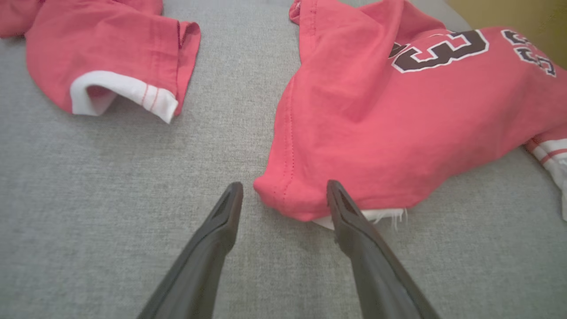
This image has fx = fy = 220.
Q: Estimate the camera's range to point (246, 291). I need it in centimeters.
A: 10.3 cm
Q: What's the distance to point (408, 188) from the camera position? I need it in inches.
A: 4.7 in
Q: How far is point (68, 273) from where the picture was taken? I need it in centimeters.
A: 9.5 cm
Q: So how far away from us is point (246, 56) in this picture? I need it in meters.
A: 0.198 m
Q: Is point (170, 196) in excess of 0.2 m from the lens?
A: no
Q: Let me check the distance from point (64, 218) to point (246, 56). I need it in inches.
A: 7.0 in
